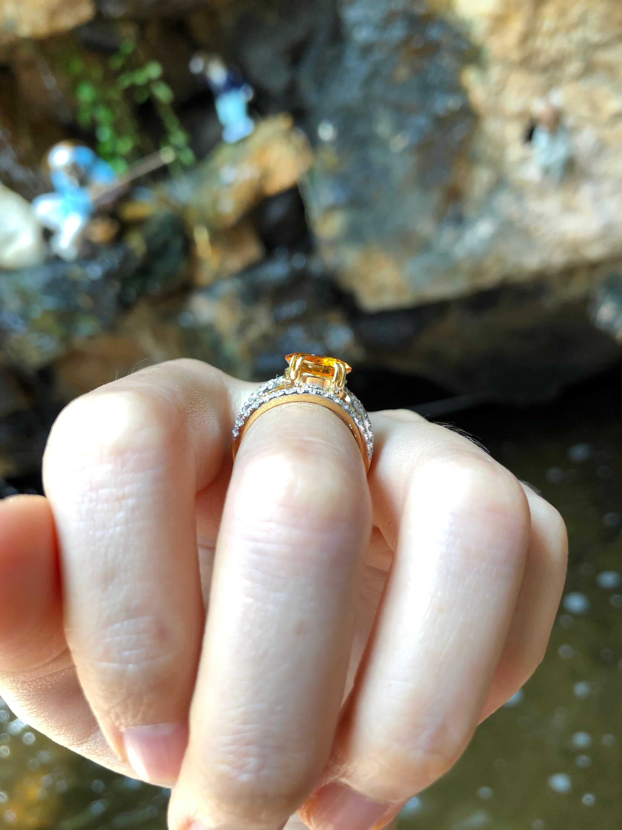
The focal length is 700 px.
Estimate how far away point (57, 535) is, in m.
0.083
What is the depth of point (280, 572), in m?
0.079
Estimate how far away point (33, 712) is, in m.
0.104
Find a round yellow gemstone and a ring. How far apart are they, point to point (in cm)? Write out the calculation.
Round yellow gemstone: at (318, 365), depth: about 10.7 cm
Ring: at (310, 391), depth: about 10.1 cm
Difference in the image plane: about 0.4 cm
Depth difference = 10.7 - 10.1 = 0.6 cm
Distance = sqrt(difference in the image plane^2 + depth difference^2) = sqrt(0.4^2 + 0.6^2) = 0.7 cm
